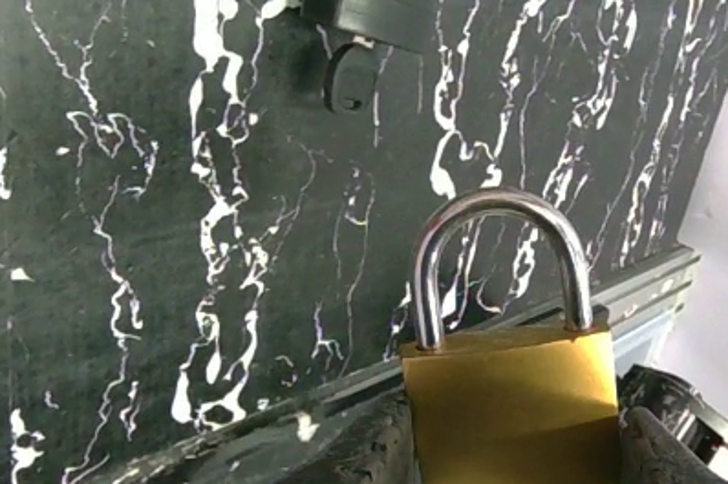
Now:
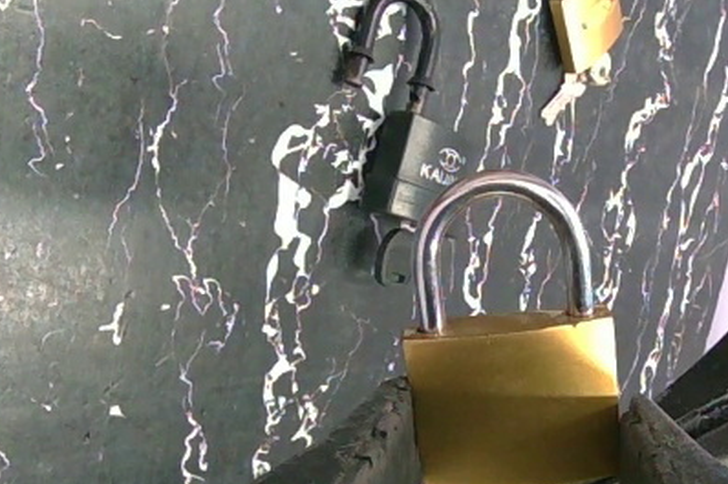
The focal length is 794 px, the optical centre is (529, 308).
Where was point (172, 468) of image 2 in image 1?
[101, 330]
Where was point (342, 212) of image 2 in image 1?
[280, 23]
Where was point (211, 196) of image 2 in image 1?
[103, 8]
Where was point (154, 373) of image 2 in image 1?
[60, 228]
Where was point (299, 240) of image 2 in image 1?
[227, 60]
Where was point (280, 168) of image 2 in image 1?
out of view
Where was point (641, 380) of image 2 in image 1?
[632, 196]
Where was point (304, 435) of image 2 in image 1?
[255, 282]
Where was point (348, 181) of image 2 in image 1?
out of view
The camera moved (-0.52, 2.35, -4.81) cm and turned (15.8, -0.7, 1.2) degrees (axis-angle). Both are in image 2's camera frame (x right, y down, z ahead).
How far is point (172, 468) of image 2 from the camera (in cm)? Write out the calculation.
Match in image 1: (101, 330)
Lens distortion: small
Without the rotation = (101, 330) rotated by (-15.8, 0.7, -1.2) degrees = (96, 565)
Disparity in y = 565 − 468 = 97 px
Pixels from centre = 565 − 308 = 257 px
Depth = (focal length × move down − pixels from centre × move ahead) ÷ disparity = (794 × 2.35 − 257 × (-4.81)) ÷ 97 = (1865.9 − (-1236.17)) ÷ 97 = 3102.07 ÷ 97 = 32.0 cm
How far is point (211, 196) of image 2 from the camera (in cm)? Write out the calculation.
Match in image 1: (103, 8)
Lens distortion: small
Without the rotation = (103, 8) rotated by (-15.8, 0.7, -1.2) degrees = (137, 249)
Disparity in x = 137 − 211 = -74 px
Pixels from centre = 137 − 529 = -392 px
Depth = (focal length × move right − pixels from centre × move ahead) ÷ disparity = (794 × (-0.52) − (-392) × (-4.81)) ÷ (-74) = (-412.88 − 1885.52) ÷ (-74) = -2298.4 ÷ (-74) = 31.1 cm
